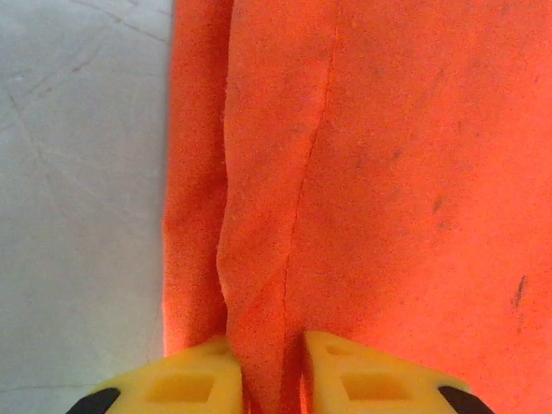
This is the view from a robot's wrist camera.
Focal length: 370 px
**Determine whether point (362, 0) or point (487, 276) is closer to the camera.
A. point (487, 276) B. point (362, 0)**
B.

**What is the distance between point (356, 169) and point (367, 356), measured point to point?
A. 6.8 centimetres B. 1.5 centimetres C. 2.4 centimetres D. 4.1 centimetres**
D.

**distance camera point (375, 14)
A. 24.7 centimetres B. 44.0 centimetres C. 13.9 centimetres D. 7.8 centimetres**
D.

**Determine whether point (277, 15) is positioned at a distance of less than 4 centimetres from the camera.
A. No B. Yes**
A.

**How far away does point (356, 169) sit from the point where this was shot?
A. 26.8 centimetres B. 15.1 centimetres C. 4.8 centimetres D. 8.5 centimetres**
D.

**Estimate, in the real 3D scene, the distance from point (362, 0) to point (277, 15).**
2.1 centimetres.

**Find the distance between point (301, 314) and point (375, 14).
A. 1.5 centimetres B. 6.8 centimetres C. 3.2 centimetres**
B.

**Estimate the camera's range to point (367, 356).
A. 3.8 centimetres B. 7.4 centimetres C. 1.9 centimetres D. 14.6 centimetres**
B.

